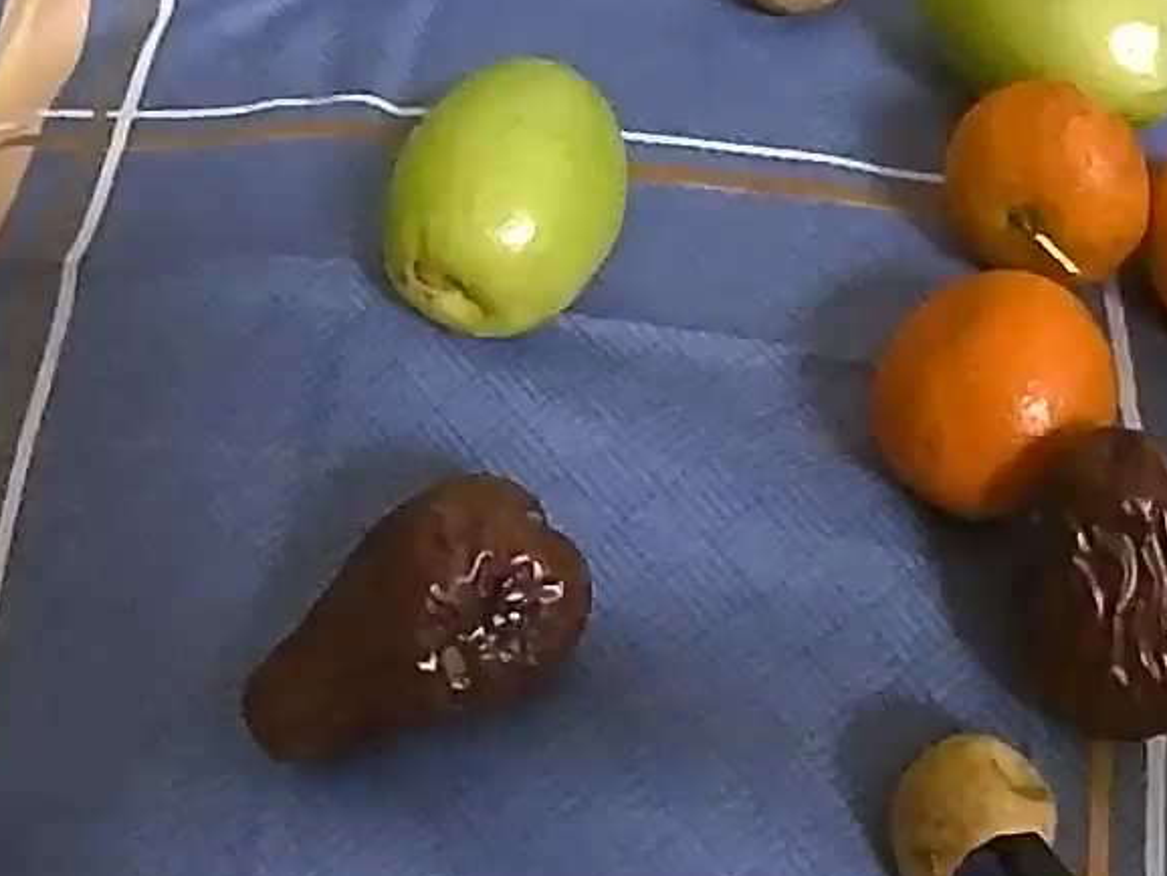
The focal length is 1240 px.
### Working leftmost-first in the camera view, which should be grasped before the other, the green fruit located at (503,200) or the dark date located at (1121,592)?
the green fruit

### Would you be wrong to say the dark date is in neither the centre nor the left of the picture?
no

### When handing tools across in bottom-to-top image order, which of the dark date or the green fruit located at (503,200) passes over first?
the dark date

